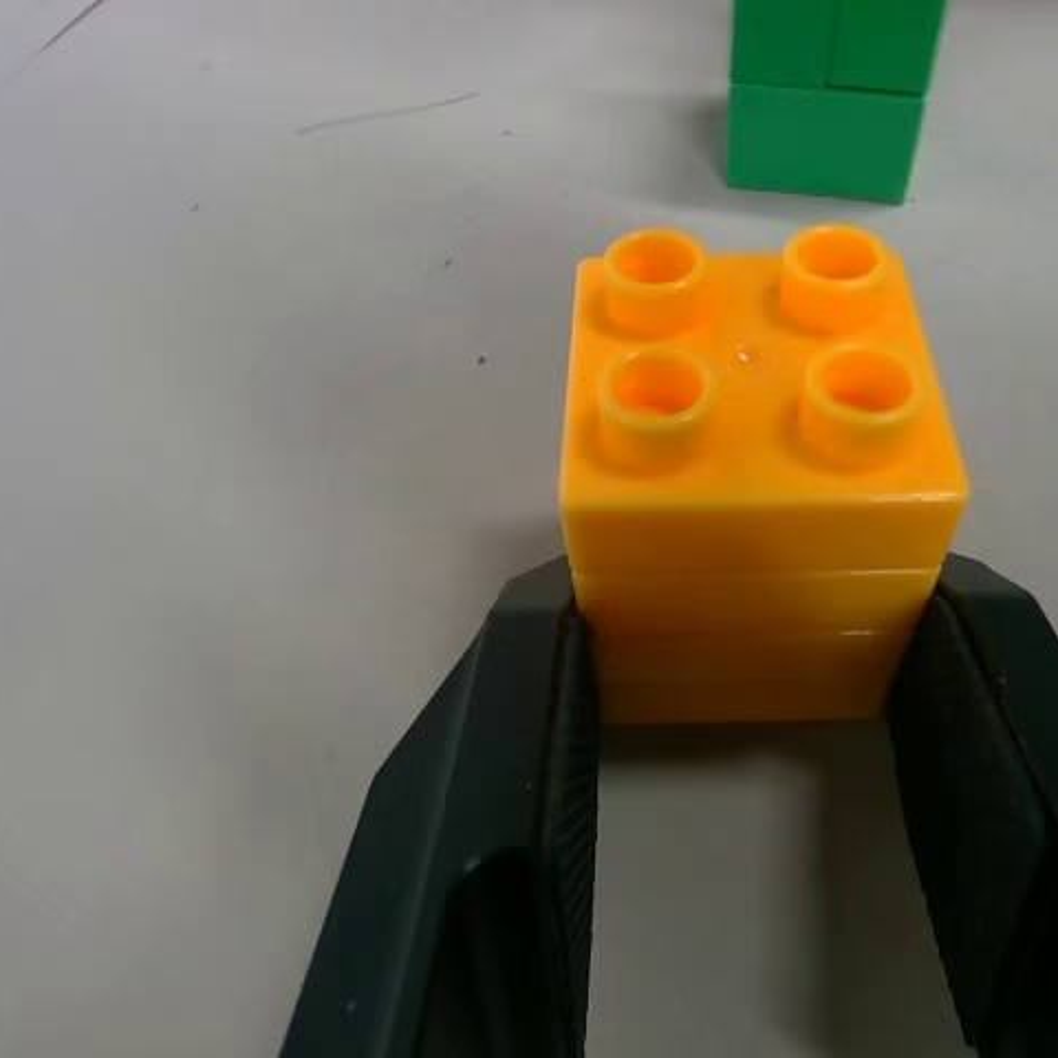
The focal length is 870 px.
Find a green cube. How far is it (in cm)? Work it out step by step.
Position in the image: (812, 142)
Opposite edges: (731, 136), (914, 149)
Span in pixels = sqrt((914 - 731)^2 + (149 - 136)^2) = 183 px
Real span: about 3.0 cm
Distance = focal length * real span / span in pixels = 870 * 3.0 / 183 = 14.3 cm
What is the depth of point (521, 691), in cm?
7.0
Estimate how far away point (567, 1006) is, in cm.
6.9
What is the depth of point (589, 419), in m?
0.08
